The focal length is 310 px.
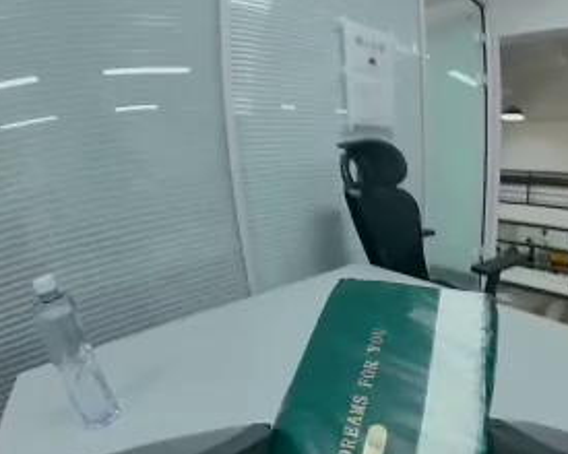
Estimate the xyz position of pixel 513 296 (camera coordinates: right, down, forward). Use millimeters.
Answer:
(1802, 516, 1984)

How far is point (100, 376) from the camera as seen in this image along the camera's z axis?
437 mm

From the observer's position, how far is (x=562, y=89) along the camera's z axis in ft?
9.840

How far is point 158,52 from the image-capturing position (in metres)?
0.935

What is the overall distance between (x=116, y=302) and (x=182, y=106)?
0.625 meters

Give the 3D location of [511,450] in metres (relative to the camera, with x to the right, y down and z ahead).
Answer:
(0.053, 0.055, 0.050)

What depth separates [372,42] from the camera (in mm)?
1339

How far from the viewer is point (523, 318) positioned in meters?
0.494

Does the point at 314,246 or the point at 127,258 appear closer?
the point at 127,258

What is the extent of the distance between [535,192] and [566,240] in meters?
0.615

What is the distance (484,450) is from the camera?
5.7 cm

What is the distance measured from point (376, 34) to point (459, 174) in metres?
1.074

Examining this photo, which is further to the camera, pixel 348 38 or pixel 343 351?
pixel 348 38

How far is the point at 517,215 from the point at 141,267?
11.105 feet

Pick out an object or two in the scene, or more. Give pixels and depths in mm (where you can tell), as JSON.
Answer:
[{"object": "clear water bottle", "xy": [73, 353]}, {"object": "black office chair", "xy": [387, 207], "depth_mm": 944}]

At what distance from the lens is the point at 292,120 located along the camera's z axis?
119.1cm

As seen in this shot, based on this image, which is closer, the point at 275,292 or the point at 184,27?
the point at 275,292

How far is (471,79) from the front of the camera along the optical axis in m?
1.866
